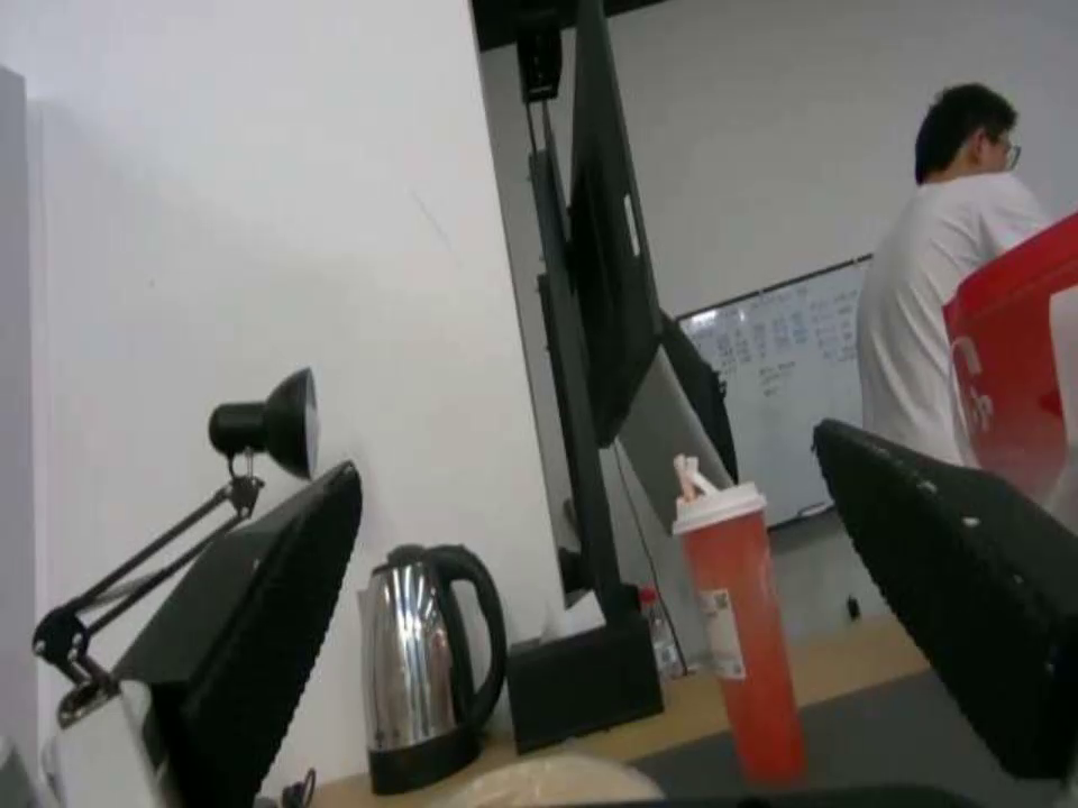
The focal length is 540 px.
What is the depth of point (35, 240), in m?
0.949
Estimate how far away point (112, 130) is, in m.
0.987
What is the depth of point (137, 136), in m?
0.984
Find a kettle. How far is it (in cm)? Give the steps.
Pixel: (428, 714)
Opposite edges: (363, 671), (506, 666)
Apparent size = sqrt((506 - 363)^2 + (671 - 666)^2) = 143 px
Real size ≈ 19.9 cm
Distance = focal length * real size / apparent size = 540 * 19.9 / 143 = 75.1 cm
